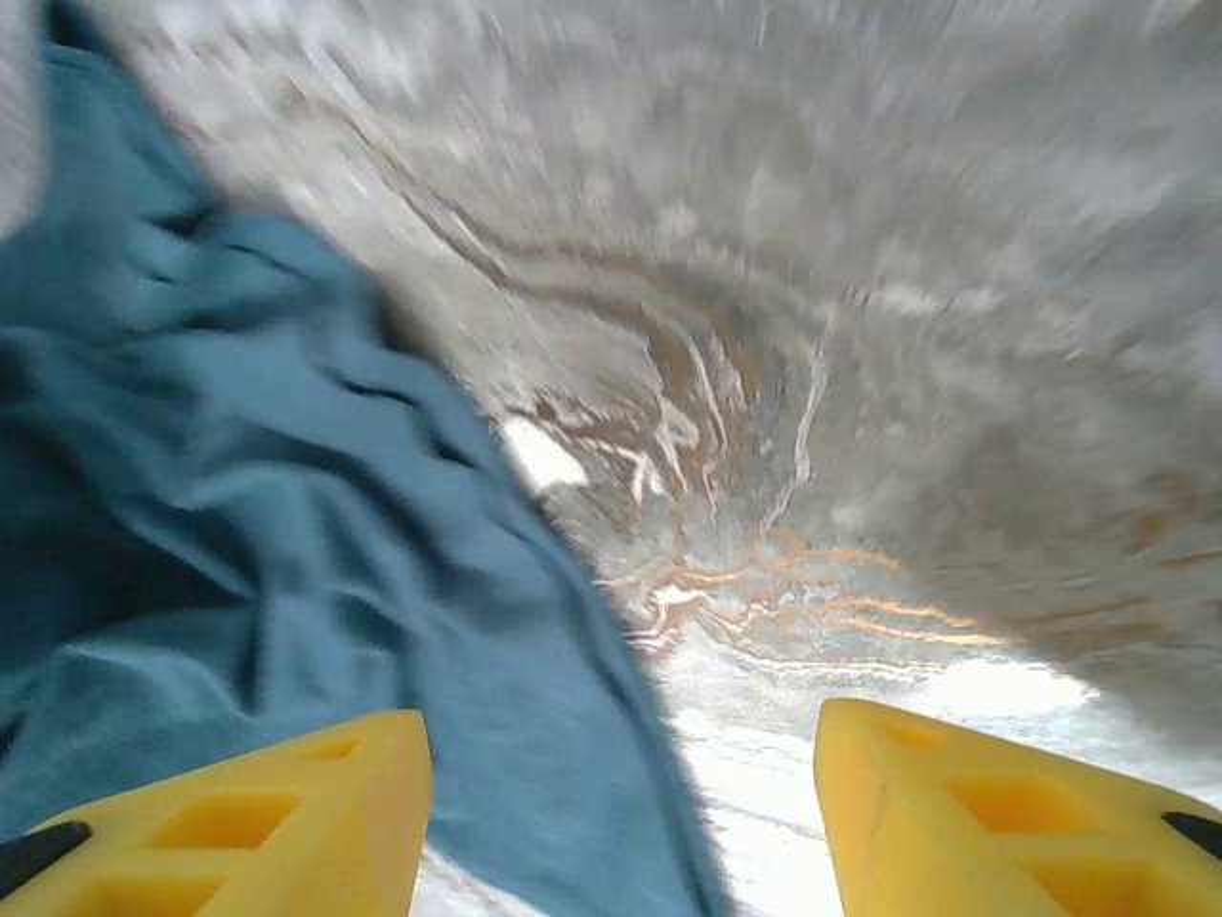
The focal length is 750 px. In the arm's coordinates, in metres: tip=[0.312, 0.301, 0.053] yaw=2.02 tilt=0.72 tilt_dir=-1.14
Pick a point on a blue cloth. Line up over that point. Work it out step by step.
Blue cloth: at (273, 535)
Where the gripper would land: (772, 606)
Gap right in the picture ≈ -0.134 m
Gap up in the picture ≈ -0.027 m (as if seen from straight overhead; perspective puts the point's pixel above the landing spot)
Picture right, in the arm's axes = (cos(yaw), sin(yaw)) = (cos(2.02), sin(2.02)) = (-0.434, 0.901)
Picture up, in the arm's axes = (-sin(yaw), cos(yaw)) = (-0.901, -0.434)
Move = gap right * picture right + gap up * picture up = -0.134 * (-0.434, 0.901) + (-0.027) * (-0.901, -0.434) = (0.082, -0.109) m
New position = tip + move = (0.312, 0.301) + (0.082, -0.109) = (0.394, 0.192) m
Length of the move = sqrt(0.082^2 + (-0.109)^2) = 0.136 m
Already lined up (within 0.02 m)? 0.136 >= 0.02, so no
